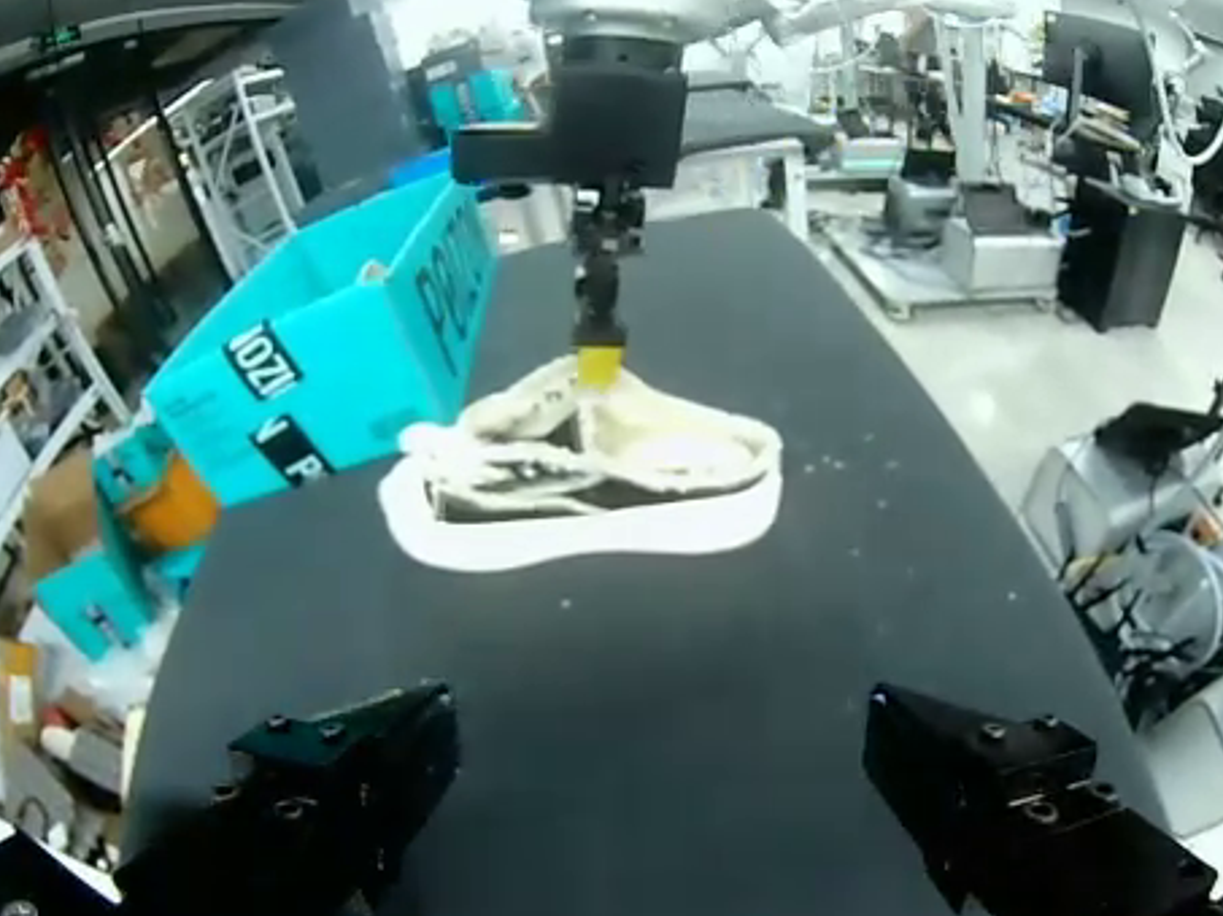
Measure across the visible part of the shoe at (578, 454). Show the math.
True span ≈ 11.9 cm
Endpoints: (571, 357), (586, 551)
Span in the image = √((586 - 571)² + (551 - 357)²) = 195 px
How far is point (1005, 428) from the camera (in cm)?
136.4
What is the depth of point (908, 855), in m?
0.205
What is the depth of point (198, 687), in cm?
32.1
